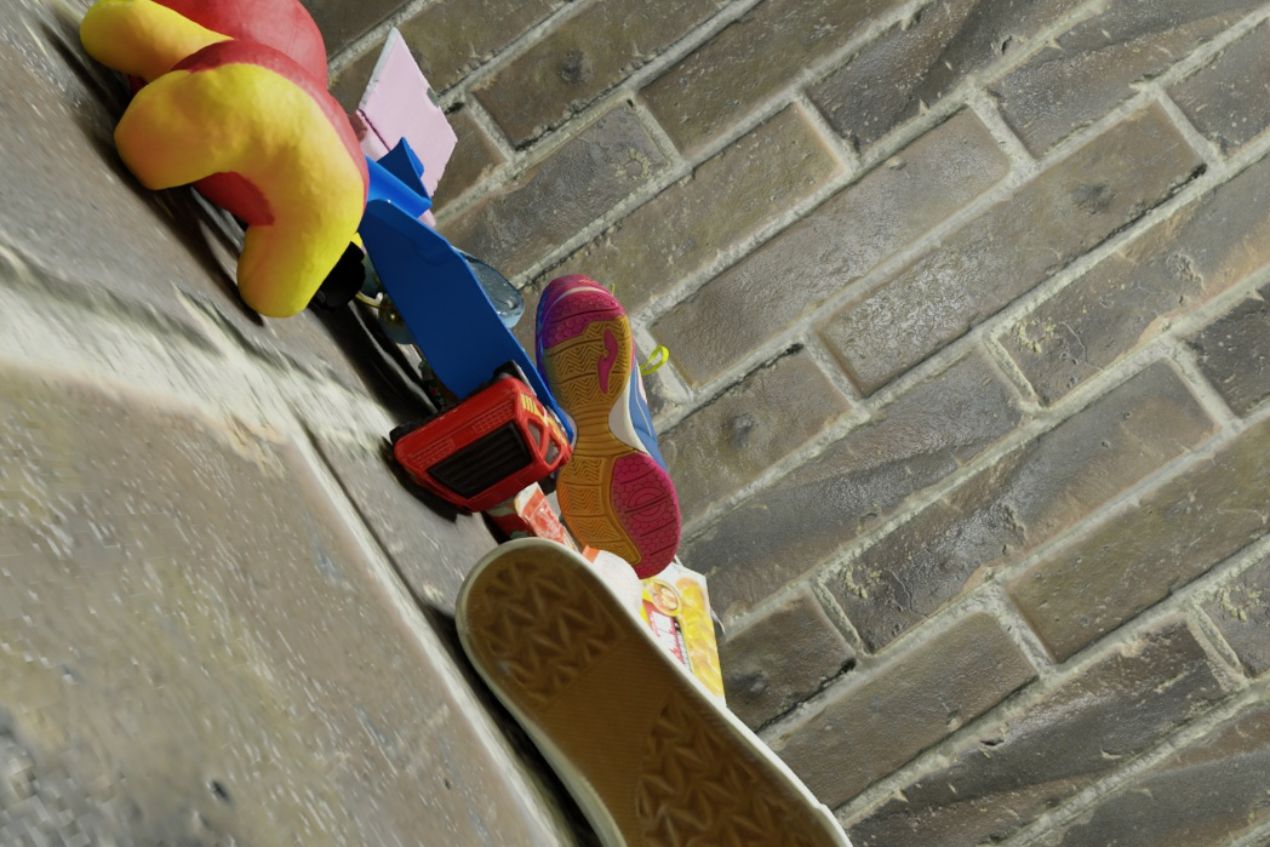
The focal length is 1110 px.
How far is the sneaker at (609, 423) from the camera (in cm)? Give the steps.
Edge pixels: (557, 277), (640, 578)
Actual size across the line of sight ≈ 23.7 cm
Apparent size = √((640 − 557)² + (578 − 277)²) = 312 px
Depth = focal length × actual size ÷ apparent size = 1110 × 23.7 ÷ 312 = 84.3 cm
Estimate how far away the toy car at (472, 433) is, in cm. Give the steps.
Edge pixels: (419, 487), (549, 410)
Actual size across the line of sight ≈ 8.9 cm
Apparent size = √((549 − 419)² + (487 − 410)²) = 151 px
Depth = focal length × actual size ÷ apparent size = 1110 × 8.9 ÷ 151 = 65.4 cm
